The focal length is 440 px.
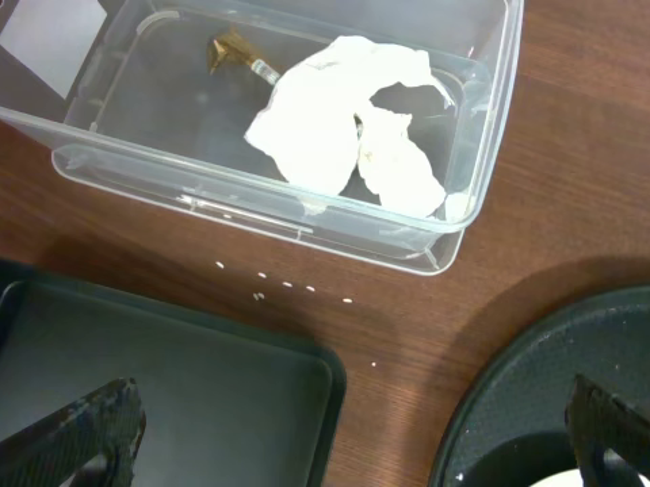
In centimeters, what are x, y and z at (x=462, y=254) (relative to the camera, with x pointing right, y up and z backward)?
(10.6, -0.9, -33.2)

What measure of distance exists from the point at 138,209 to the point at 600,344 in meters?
0.365

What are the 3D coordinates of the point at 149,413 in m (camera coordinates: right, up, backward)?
(-0.121, -0.118, -0.313)

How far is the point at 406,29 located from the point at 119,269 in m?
0.299

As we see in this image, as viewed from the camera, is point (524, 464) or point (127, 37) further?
point (127, 37)

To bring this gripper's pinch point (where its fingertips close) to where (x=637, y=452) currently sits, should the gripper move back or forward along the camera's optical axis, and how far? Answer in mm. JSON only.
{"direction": "back", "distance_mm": 26}

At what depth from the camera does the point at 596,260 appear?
32.6 centimetres

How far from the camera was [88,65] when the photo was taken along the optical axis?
0.372 meters

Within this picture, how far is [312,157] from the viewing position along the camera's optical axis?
1.054 ft

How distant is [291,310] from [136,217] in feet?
0.470

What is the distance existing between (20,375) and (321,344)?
8.39 inches

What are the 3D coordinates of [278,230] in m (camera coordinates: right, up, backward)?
(-0.035, 0.010, -0.342)

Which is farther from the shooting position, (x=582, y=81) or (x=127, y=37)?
(x=127, y=37)

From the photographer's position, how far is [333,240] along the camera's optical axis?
337 mm

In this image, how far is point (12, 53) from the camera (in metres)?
0.306

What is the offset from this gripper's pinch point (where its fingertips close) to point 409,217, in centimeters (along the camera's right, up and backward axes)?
(4.0, 4.8, -14.1)

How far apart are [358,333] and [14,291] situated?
0.840 feet

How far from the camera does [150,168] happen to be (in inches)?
12.20

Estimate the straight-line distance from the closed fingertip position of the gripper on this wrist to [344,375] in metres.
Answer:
0.224

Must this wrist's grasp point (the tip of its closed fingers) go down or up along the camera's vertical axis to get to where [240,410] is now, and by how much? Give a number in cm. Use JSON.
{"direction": "down", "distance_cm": 8.2}

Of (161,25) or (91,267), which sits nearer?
(91,267)

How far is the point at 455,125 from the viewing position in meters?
0.357

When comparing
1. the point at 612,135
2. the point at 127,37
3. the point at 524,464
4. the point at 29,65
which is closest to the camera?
the point at 524,464

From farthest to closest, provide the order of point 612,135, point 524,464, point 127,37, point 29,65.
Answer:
point 127,37, point 612,135, point 29,65, point 524,464

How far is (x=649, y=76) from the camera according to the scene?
1.196ft

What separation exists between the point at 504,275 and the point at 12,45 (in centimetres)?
37.7

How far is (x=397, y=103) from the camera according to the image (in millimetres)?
363
